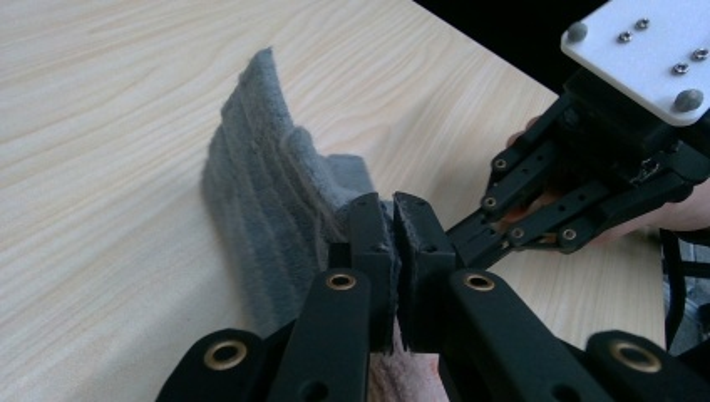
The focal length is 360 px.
Prompt: Please determine how far apart the surface at (180, 183) and the surface at (489, 245) are.
a) 16.5 cm b) 35.7 cm
Response: a) 16.5 cm

Prompt: Does the surface at (166, 273) sit beyond the 11 cm mark from the camera?
a) No b) Yes
Response: b) Yes

Prompt: How do the surface at (302, 81) and the surface at (206, 230) compare, which is closer to the camera?
a) the surface at (206, 230) b) the surface at (302, 81)
Response: a) the surface at (206, 230)

Prompt: Is the gap between the camera and the surface at (489, 245) smaller than 40 cm?
a) Yes b) No
Response: a) Yes

Prompt: Does the camera see the surface at (206, 355) at a greater distance than the surface at (180, 183)?
a) Yes b) No
Response: b) No

Prompt: How far off is the surface at (439, 97) from whoever took this picture?
a) 7.4 cm b) 12.0 cm c) 32.1 cm d) 19.7 cm
Response: c) 32.1 cm

